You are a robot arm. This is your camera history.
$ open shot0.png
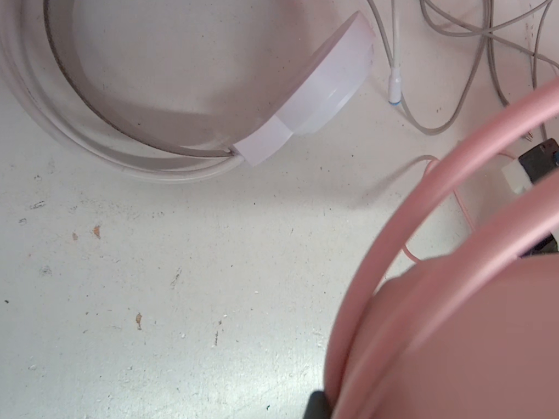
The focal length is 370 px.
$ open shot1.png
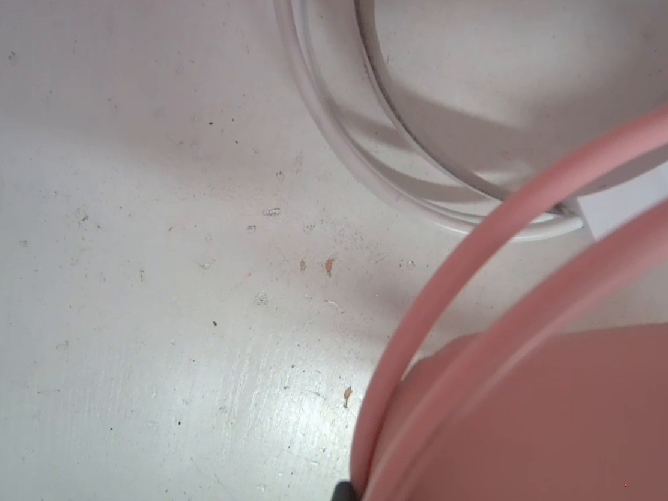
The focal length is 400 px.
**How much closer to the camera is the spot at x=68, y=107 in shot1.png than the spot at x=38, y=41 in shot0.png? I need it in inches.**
3.0in

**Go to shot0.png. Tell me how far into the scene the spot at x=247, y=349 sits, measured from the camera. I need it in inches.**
12.0in

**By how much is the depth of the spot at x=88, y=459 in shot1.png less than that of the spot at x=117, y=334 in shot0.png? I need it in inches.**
2.9in

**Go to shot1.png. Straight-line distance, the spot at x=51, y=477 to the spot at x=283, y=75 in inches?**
8.2in

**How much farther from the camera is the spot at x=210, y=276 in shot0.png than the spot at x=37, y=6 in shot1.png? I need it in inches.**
4.8in

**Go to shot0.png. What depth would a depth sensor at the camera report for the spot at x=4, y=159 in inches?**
9.8in

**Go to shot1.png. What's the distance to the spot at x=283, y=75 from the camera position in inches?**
7.1in

